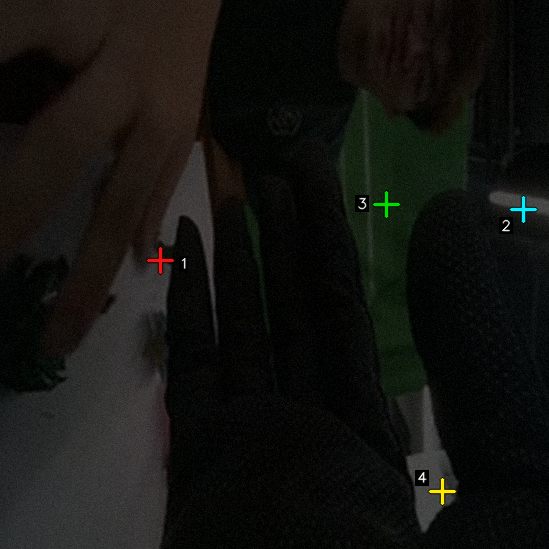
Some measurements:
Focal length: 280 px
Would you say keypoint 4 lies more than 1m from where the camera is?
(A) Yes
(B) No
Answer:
(A) Yes
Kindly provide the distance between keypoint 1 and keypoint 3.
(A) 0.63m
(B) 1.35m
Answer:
(B) 1.35m
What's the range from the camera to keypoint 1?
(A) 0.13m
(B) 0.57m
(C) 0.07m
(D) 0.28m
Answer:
(D) 0.28m
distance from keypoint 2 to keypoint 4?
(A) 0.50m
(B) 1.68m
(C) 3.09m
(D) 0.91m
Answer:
(B) 1.68m
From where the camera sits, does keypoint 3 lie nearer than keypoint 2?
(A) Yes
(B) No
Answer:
(A) Yes
